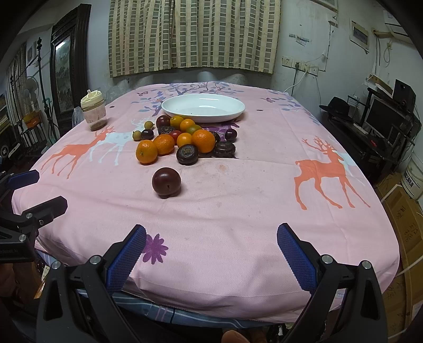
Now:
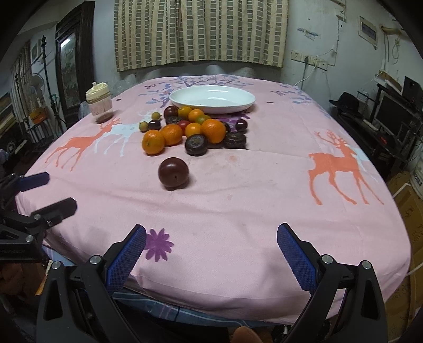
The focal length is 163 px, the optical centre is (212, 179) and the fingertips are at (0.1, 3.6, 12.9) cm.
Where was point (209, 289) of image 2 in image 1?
[202, 288]
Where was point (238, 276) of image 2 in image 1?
[228, 276]
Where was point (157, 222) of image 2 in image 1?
[152, 228]
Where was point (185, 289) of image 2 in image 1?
[180, 288]
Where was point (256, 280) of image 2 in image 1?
[245, 280]
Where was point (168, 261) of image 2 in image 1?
[163, 263]
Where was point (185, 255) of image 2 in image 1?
[179, 258]
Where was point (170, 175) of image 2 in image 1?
[163, 184]
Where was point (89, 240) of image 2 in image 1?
[89, 246]
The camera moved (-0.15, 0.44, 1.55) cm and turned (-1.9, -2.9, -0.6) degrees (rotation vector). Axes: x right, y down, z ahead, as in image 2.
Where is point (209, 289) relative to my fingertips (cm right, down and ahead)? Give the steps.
Match in image 1: (202, 288)
Lens distortion: too large to triangulate
Depth by eye ≈ 11.9 cm
Right of the camera ≈ -0.2 cm
Down from the camera ≈ 9.6 cm
Offset = (right, down, depth) - fingertips = (-0.2, 9.6, 11.9) - (0.1, 3.6, 12.9) = (-0.3, 6.0, -1.0) cm
Would closing now pinch that exact spot? no
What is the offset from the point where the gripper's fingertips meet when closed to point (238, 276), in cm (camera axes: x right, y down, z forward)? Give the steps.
Match in image 1: (228, 276)
Lens distortion: too large to triangulate
Depth by eye ≈ 12.5 cm
Right of the camera ≈ 2.3 cm
Down from the camera ≈ 8.6 cm
Offset = (right, down, depth) - fingertips = (2.3, 8.6, 12.5) - (0.1, 3.6, 12.9) = (2.2, 5.0, -0.4) cm
Would closing now pinch that exact spot? no
